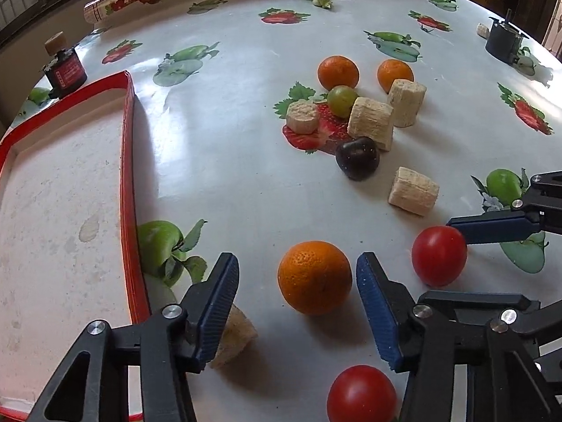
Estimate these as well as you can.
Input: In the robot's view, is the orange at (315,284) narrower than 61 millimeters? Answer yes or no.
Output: Yes.
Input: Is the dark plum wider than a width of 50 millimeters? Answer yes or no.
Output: No.
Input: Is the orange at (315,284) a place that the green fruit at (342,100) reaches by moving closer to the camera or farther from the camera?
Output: Closer.
